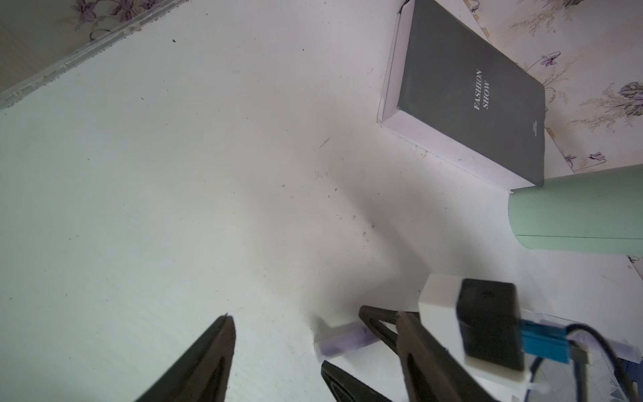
What forward distance along the gripper's pointing direction separates the fingertips from the grey book?
A. 24.9 centimetres
B. 15.5 centimetres
Answer: A
For the fingers to point straight at the grey book, how much horizontal and vertical travel is needed?
A. left by 18.9 centimetres, down by 6.0 centimetres
B. left by 18.9 centimetres, up by 6.0 centimetres
C. right by 18.9 centimetres, up by 6.0 centimetres
D. right by 18.9 centimetres, down by 6.0 centimetres
Answer: C
